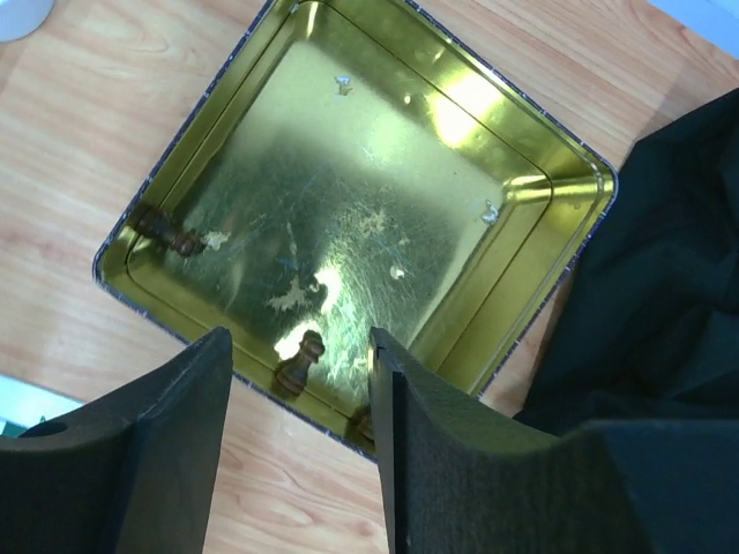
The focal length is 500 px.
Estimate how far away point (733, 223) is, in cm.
24.2
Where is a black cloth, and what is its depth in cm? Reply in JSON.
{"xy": [681, 339], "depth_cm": 23.8}
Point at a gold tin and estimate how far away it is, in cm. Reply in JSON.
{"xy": [368, 195], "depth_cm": 26.1}
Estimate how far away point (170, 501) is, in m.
0.085
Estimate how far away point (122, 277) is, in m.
0.238
